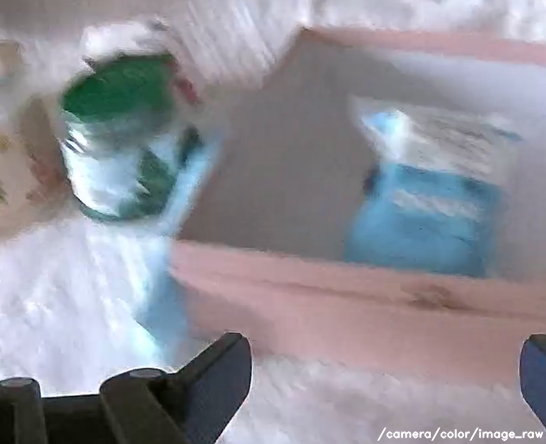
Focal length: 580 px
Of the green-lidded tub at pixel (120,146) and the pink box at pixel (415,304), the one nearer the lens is the pink box.
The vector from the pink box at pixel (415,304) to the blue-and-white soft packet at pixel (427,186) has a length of 7.2 centimeters.
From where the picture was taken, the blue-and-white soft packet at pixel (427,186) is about 26.2 centimeters away.
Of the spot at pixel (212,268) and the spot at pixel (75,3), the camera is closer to the spot at pixel (212,268).
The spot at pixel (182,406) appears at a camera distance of 10.1 centimeters.
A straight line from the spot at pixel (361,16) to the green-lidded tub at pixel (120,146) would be 20.9 centimeters long.
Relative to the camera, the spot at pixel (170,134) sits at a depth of 30.7 centimeters.
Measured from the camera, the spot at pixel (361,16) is 40.3 centimeters away.
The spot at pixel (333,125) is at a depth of 38.1 centimeters.
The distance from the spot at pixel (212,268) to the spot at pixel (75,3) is 31.3 centimeters.
